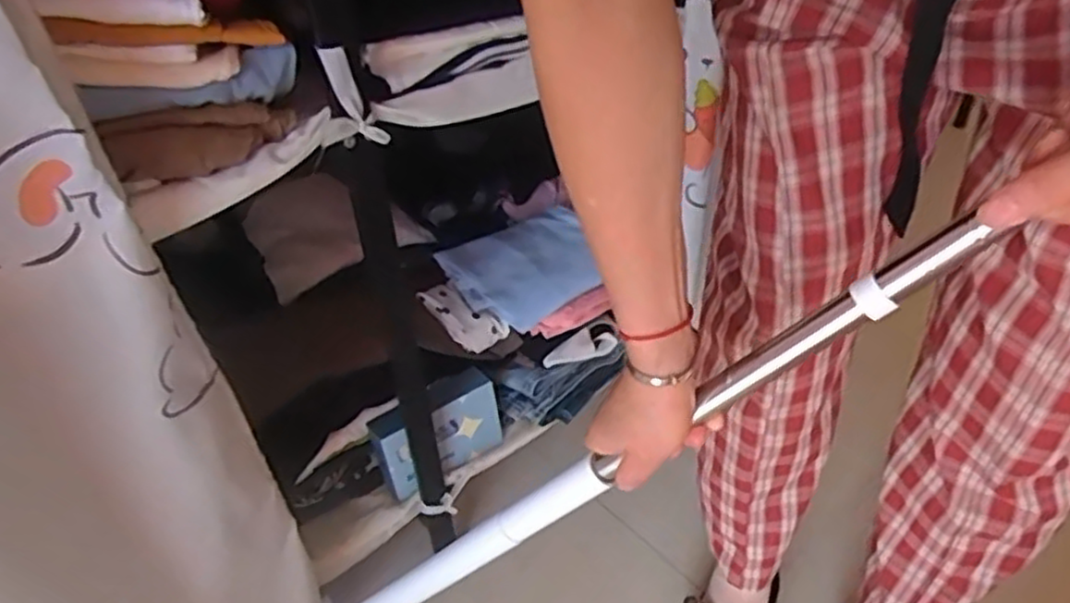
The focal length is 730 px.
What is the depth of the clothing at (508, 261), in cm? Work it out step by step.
Edge pixels: (464, 298), (589, 248)
True size ≈ 17.3 cm
Apparent size = sqrt((589 - 464)^2 + (298 - 248)^2) = 135 px
Depth = focal length * true size / apparent size = 730 * 17.3 / 135 = 93.5 cm
